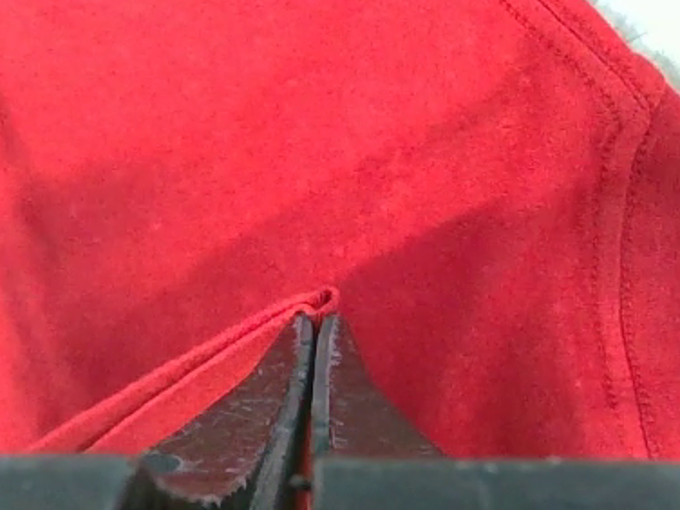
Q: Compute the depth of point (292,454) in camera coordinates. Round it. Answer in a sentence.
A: The image puts point (292,454) at a depth of 8 cm.
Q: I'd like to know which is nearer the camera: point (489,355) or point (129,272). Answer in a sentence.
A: Of point (489,355) and point (129,272), the lower depth value goes to point (489,355).
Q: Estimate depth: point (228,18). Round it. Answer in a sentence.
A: From the lens, point (228,18) is about 20 cm away.
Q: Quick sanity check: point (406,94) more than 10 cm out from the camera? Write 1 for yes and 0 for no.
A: 1
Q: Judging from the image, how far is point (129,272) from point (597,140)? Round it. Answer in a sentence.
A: The Euclidean distance from point (129,272) to point (597,140) measures 15 cm.
